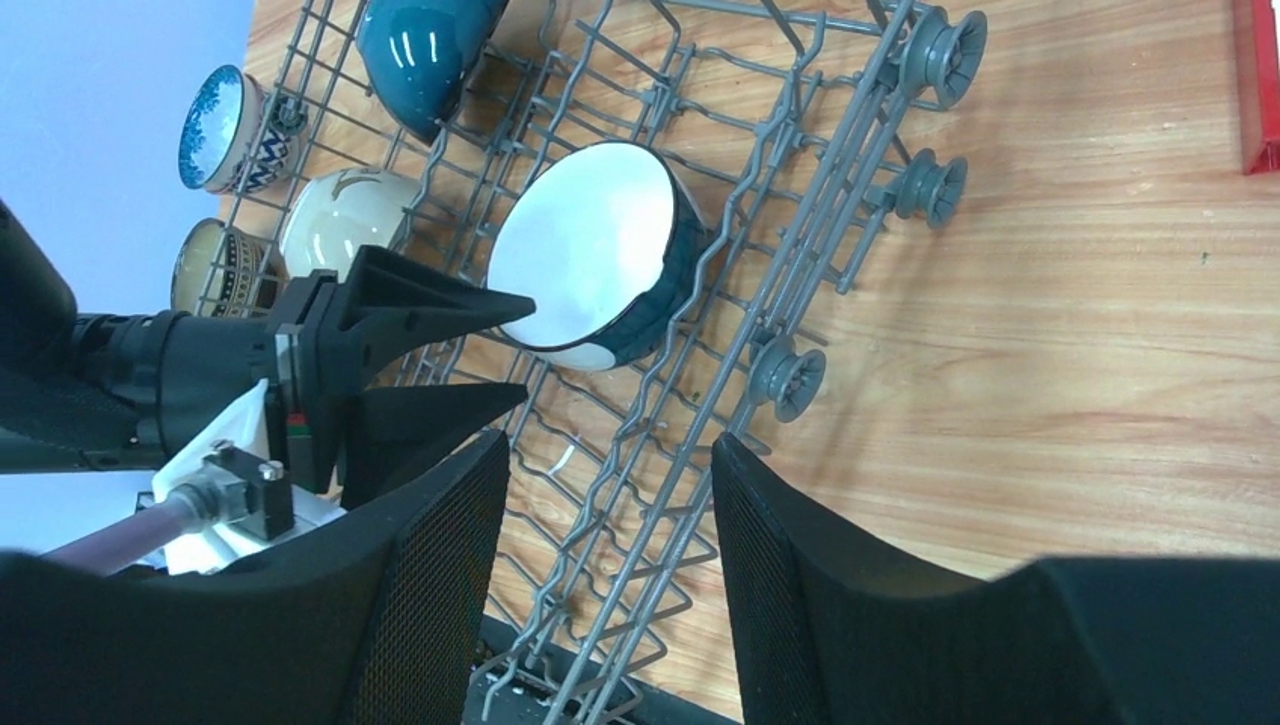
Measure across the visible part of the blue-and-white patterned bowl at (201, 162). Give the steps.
Physical size ≈ 10.1 cm
Edges: (208, 189), (262, 91)
Apparent size = sqrt((262 - 208)^2 + (189 - 91)^2) = 112 px
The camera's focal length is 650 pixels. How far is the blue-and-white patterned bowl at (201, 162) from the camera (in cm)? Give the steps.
Distance = focal length * physical size / apparent size = 650 * 10.1 / 112 = 58.6 cm
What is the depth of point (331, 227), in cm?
41.1
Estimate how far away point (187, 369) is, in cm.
22.6
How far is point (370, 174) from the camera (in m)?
0.423
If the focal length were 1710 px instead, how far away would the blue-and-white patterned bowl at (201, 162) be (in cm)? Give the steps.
Distance = focal length * physical size / apparent size = 1710 * 10.1 / 112 = 154.2 cm
